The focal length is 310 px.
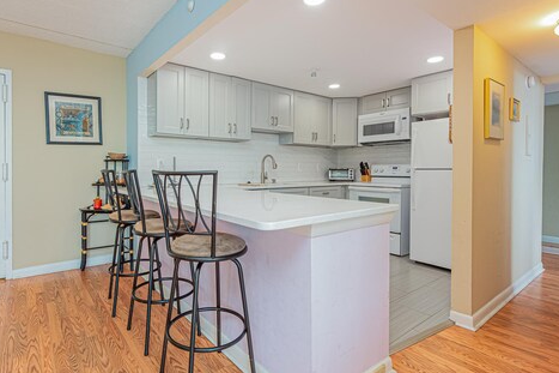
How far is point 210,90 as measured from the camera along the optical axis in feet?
11.7

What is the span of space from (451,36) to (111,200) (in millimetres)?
3429

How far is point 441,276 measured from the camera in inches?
136

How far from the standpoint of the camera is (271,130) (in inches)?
168

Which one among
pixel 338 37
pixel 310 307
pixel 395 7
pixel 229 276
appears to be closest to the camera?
pixel 310 307

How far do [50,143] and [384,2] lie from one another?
128 inches

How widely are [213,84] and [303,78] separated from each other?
1.15 meters

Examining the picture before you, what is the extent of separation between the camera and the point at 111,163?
3332 millimetres

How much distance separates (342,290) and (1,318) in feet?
7.87

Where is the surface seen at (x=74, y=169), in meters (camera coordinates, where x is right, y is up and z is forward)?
(-2.20, 0.18, 3.10)

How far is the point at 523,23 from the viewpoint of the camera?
2.28 m

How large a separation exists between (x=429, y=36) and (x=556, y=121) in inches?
127

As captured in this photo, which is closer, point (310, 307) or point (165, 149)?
point (310, 307)

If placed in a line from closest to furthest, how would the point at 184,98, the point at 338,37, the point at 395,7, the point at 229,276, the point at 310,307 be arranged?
the point at 310,307 → the point at 229,276 → the point at 395,7 → the point at 338,37 → the point at 184,98

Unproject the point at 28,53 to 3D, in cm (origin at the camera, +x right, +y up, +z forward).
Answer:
(-248, 131, 274)

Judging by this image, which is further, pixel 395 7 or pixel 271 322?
pixel 395 7

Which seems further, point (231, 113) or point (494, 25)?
point (231, 113)

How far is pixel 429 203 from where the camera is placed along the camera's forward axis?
370 centimetres

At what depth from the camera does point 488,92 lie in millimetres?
2400

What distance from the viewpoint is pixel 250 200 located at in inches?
73.1

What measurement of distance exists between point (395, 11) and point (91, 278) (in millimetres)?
3473

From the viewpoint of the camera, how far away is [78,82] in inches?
120

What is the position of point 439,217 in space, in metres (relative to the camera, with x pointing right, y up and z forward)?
(1.70, -0.32, 3.61)
